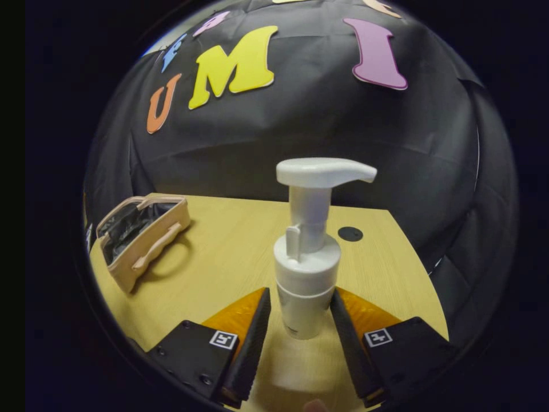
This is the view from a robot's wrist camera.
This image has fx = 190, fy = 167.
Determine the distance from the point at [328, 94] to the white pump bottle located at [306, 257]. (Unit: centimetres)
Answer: 53.1 centimetres
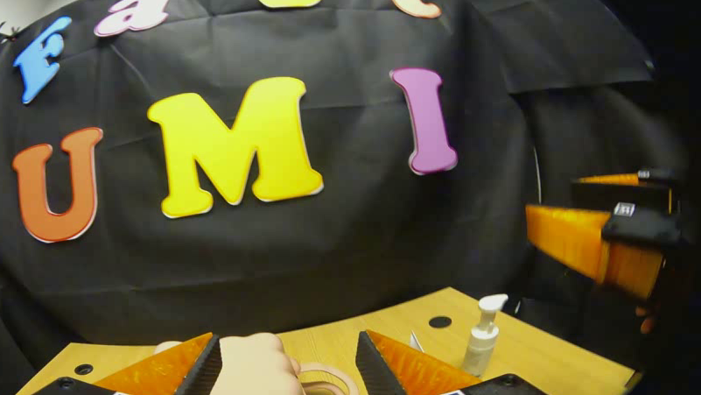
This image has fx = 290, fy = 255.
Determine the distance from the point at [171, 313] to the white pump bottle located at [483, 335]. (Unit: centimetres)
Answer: 62.3 centimetres
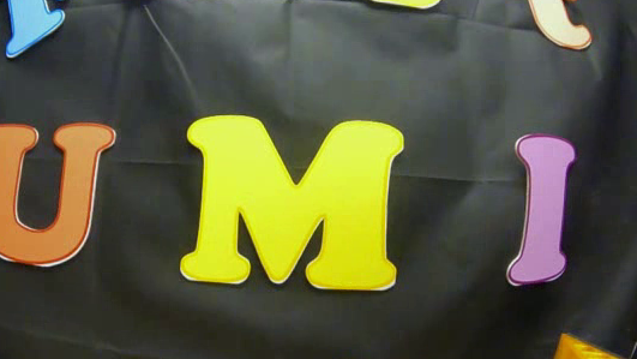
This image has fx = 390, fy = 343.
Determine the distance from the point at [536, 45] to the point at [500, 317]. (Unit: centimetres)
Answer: 60.8 centimetres
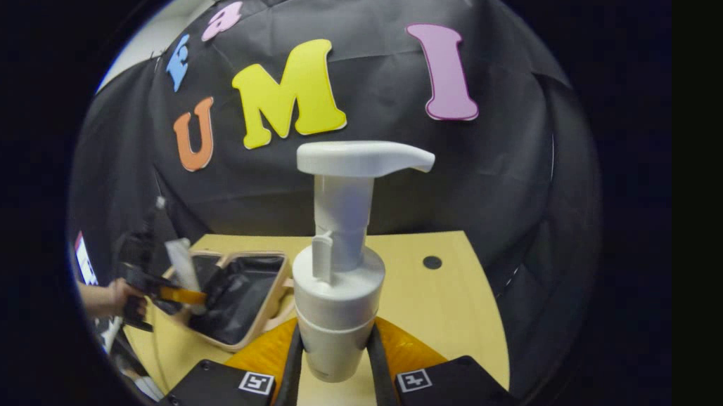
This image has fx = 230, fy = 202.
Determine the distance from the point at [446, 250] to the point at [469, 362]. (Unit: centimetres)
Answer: 60.2 centimetres
